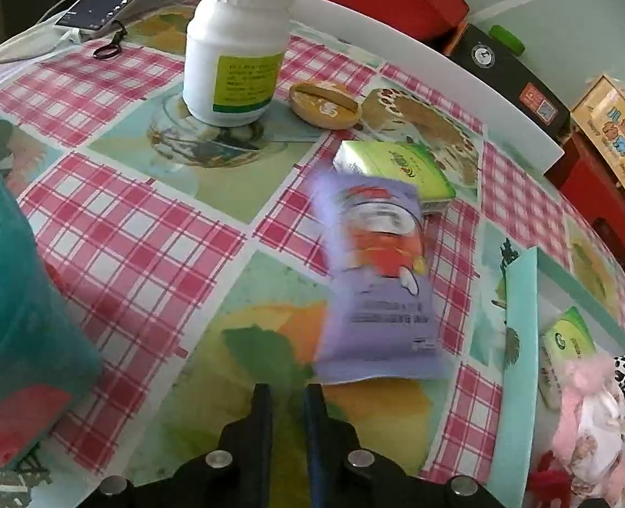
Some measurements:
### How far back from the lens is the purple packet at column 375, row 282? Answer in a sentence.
The camera is separated from the purple packet at column 375, row 282 by 14.4 cm.

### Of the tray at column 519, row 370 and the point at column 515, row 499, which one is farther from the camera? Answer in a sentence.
Of the point at column 515, row 499 and the tray at column 519, row 370, the camera is farther from the tray at column 519, row 370.

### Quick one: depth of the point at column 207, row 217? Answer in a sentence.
The point at column 207, row 217 sits 15.8 cm from the camera.

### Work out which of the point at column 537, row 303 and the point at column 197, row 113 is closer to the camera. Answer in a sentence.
Comparing the point at column 537, row 303 with the point at column 197, row 113, the nearer to the camera is the point at column 537, row 303.

